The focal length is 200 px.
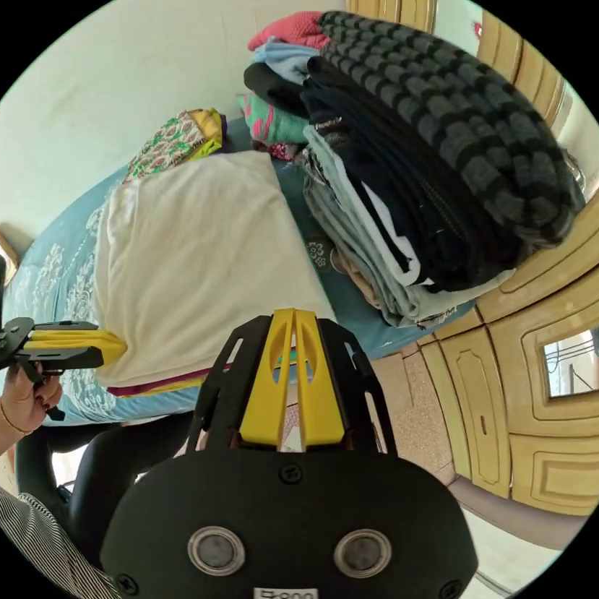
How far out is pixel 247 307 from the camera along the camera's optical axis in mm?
258

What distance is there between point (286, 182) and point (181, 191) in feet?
1.072

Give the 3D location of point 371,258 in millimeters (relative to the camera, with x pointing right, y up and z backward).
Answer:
(119, 69, -320)

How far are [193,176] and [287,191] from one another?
26.8 centimetres

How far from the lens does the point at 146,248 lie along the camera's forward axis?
260 mm

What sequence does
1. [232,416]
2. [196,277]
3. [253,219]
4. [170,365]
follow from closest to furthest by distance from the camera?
[232,416] < [170,365] < [196,277] < [253,219]

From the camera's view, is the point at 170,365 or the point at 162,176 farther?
the point at 162,176

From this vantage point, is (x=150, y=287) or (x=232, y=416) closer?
(x=232, y=416)

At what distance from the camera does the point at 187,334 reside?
0.238m

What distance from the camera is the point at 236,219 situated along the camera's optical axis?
11.92 inches

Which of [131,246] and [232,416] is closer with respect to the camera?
[232,416]

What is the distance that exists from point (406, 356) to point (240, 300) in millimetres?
1001

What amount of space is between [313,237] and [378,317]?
0.225 metres

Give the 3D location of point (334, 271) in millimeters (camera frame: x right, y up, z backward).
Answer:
(74, 59, -416)

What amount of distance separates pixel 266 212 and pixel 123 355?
0.313 meters

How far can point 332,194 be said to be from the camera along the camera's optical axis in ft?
1.225

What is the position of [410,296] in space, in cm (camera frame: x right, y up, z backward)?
(15.2, 0.6, -25.5)

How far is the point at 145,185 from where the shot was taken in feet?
0.969

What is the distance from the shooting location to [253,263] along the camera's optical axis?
0.281 metres

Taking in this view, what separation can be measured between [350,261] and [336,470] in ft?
1.202

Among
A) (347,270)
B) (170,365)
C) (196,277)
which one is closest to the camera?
(170,365)

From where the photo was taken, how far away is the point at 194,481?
0.115ft

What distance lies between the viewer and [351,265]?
37.9 cm
